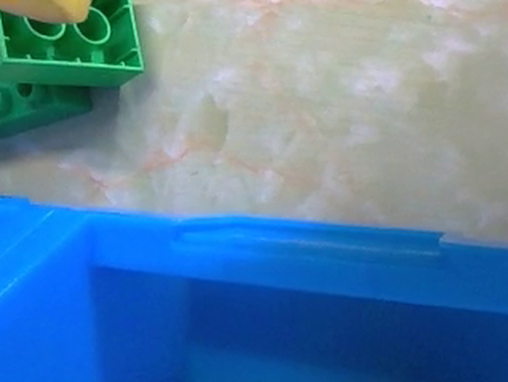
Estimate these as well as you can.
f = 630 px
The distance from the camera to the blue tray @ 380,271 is 14.9 cm.
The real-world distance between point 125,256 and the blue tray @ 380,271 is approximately 7.3 cm.
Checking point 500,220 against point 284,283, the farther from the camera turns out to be point 500,220.
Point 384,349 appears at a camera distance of 20.1 cm.
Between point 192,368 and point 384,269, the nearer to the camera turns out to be point 384,269.
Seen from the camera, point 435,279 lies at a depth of 14.3 cm.
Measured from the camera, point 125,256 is 18.0 cm away.
